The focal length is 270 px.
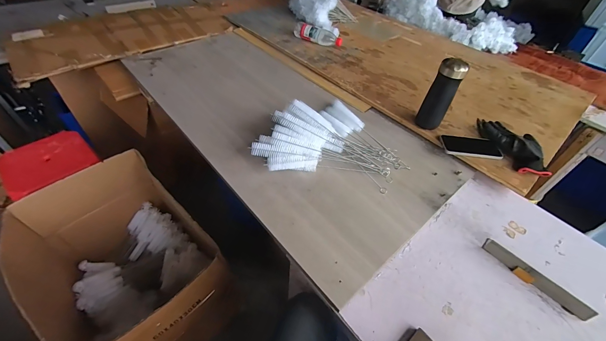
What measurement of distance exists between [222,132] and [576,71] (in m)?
1.698

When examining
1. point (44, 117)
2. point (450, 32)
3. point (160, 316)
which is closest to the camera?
point (160, 316)

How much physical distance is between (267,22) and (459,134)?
3.522 feet

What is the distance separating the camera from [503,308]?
0.536m

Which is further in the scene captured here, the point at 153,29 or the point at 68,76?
the point at 153,29

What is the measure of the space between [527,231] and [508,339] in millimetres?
287

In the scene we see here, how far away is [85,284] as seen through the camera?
0.949 m

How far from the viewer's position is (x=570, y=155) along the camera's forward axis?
1.133m

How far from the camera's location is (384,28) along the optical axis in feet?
4.932

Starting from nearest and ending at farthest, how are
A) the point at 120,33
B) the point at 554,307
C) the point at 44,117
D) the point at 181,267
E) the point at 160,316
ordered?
the point at 554,307
the point at 160,316
the point at 181,267
the point at 120,33
the point at 44,117

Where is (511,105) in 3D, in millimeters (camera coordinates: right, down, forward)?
(755, -234, 986)

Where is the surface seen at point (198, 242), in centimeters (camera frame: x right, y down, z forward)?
(-44.2, 30.1, 114.6)

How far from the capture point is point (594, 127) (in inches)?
40.83

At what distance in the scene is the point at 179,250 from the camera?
1.089 meters

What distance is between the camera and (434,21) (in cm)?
142.6

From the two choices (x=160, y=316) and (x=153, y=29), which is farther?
(x=153, y=29)

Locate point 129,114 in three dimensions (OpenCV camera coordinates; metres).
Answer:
(-0.771, -0.248, 1.214)

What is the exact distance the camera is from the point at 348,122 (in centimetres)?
83.9

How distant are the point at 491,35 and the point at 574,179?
2.662ft

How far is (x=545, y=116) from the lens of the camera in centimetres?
94.2

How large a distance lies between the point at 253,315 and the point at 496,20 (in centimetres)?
172.8

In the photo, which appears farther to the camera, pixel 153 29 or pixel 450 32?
pixel 450 32

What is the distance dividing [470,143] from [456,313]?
489 mm
